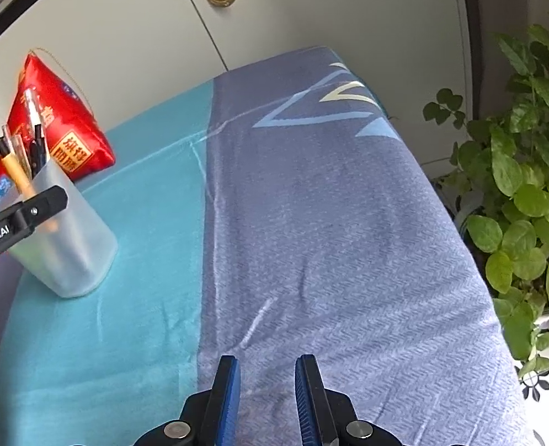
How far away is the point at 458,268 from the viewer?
151 mm

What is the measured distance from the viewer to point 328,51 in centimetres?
40.0

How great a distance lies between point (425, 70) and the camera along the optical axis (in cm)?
66.5

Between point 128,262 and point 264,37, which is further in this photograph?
point 264,37

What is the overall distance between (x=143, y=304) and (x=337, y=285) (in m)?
0.128

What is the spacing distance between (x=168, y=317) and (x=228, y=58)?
1.920ft

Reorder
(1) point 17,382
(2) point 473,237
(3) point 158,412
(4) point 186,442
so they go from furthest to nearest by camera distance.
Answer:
(2) point 473,237, (1) point 17,382, (3) point 158,412, (4) point 186,442

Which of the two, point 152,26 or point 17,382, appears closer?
point 17,382

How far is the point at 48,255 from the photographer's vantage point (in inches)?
8.07

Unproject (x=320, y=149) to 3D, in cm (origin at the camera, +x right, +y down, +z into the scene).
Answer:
(3.5, -5.6, 25.4)

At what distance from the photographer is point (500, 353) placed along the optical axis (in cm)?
11.6

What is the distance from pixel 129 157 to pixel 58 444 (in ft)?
1.046

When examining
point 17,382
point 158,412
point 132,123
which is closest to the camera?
point 158,412

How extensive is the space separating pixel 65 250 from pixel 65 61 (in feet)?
1.912

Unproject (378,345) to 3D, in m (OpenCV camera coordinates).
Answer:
(0.046, 0.053, 0.138)

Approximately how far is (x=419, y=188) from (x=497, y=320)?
0.094 metres

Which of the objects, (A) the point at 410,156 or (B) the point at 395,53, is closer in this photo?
(A) the point at 410,156

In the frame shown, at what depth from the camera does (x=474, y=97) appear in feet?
2.336

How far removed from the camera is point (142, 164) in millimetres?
347

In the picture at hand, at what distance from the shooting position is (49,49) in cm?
53.1

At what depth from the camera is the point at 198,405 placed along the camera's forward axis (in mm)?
85

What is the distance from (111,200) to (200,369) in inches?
9.15

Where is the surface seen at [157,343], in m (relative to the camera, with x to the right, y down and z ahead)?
(-0.069, 0.069, 0.182)
